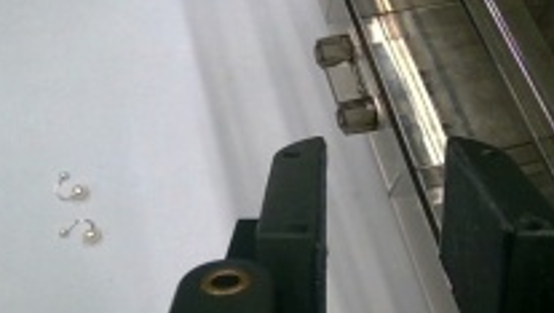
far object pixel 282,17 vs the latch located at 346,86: pixel 282,17
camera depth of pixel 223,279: 7.1 cm
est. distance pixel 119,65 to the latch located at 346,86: 14.5 cm
